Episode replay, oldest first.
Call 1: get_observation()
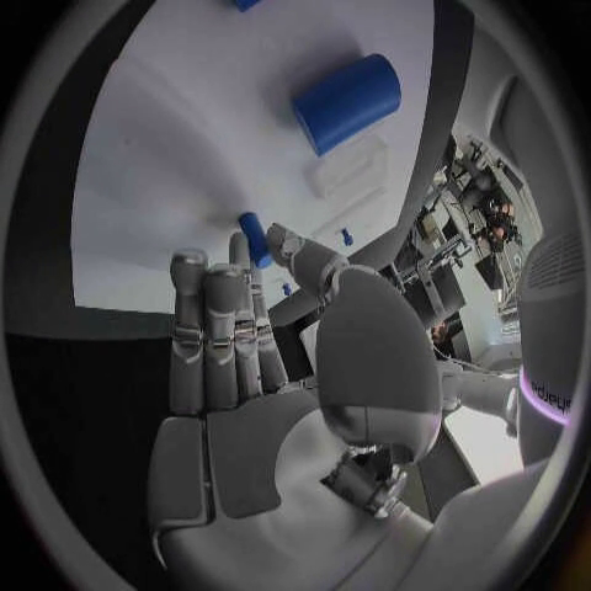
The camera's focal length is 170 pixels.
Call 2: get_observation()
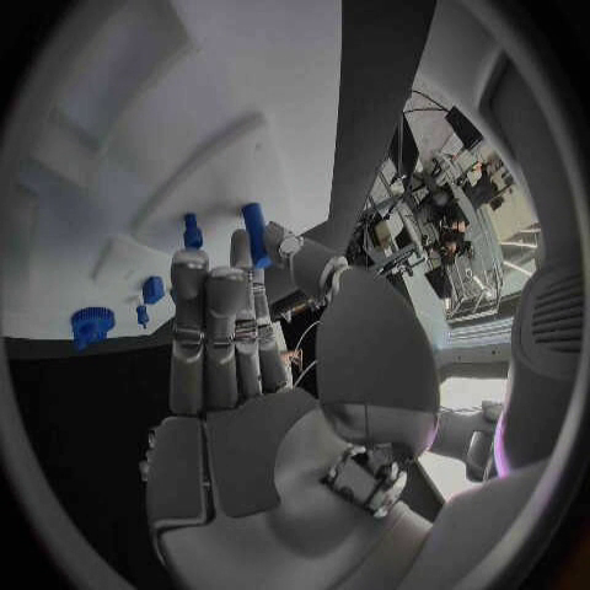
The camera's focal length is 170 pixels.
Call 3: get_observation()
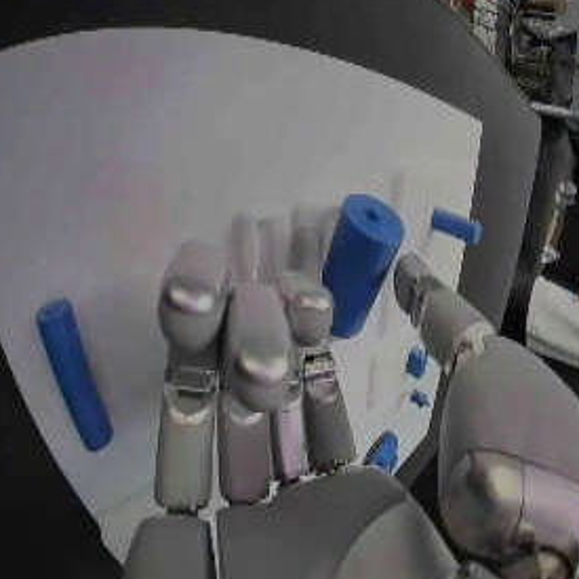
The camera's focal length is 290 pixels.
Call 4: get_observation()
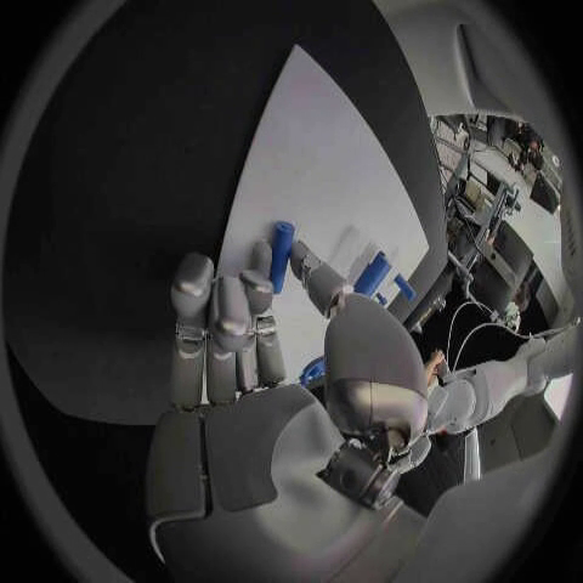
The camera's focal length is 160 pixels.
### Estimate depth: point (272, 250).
about 12.1 centimetres

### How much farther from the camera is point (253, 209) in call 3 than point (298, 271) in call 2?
3.6 centimetres

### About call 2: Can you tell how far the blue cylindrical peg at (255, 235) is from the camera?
about 11.6 centimetres

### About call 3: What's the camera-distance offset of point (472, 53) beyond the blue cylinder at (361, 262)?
about 6.5 centimetres

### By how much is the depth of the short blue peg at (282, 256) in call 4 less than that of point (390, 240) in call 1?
25.6 centimetres

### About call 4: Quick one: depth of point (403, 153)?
about 11.5 centimetres

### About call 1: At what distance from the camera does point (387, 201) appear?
about 20.5 centimetres

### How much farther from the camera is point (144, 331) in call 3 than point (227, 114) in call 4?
5.1 centimetres

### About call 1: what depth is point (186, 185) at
about 9.0 centimetres

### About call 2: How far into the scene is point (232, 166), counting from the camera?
about 8.5 centimetres

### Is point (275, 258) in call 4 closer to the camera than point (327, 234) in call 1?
yes

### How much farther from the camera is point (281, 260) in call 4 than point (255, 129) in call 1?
4.2 centimetres

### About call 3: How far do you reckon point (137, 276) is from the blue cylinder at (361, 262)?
about 9.7 centimetres

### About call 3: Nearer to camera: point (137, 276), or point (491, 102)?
point (137, 276)

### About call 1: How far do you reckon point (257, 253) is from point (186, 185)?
about 6.6 centimetres

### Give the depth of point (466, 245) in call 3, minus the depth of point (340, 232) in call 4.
14.5 centimetres

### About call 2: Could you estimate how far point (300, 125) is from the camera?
about 8.3 centimetres

